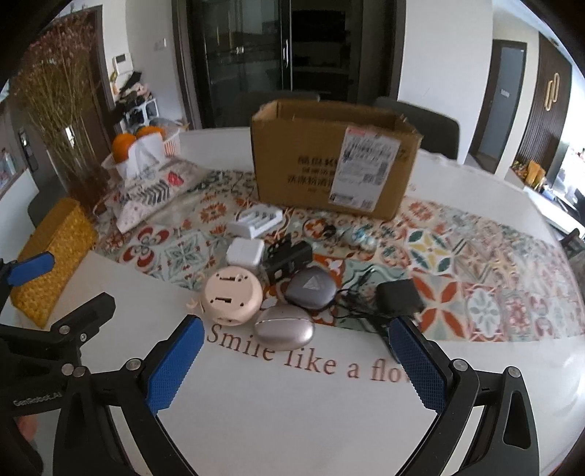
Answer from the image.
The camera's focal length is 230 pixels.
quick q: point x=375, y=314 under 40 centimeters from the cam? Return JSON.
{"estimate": true}

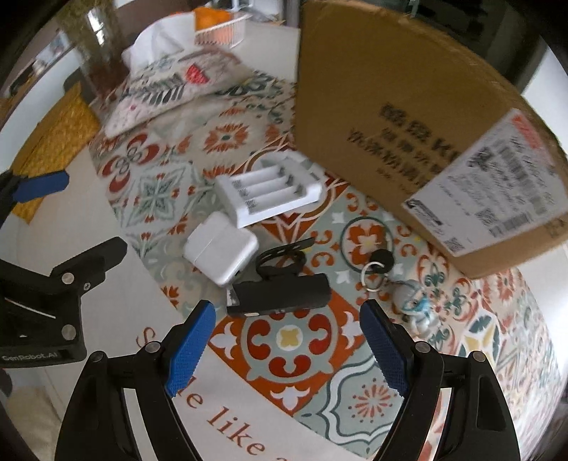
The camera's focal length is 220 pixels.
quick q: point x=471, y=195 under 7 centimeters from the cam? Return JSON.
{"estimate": false}

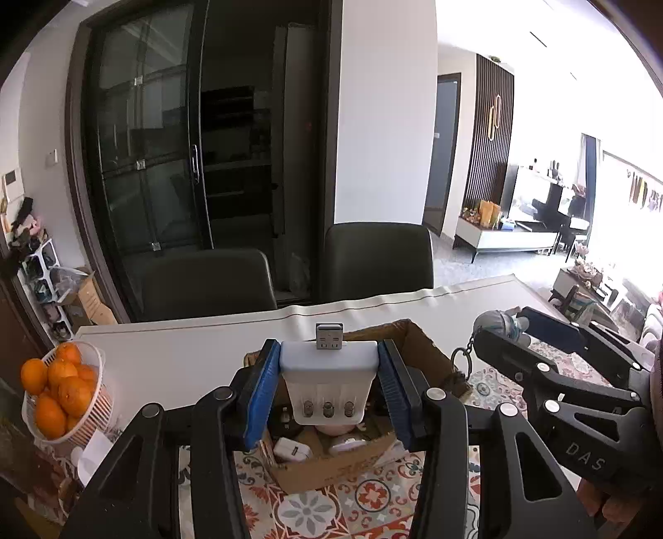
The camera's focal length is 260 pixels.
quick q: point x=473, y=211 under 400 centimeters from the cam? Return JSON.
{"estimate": true}

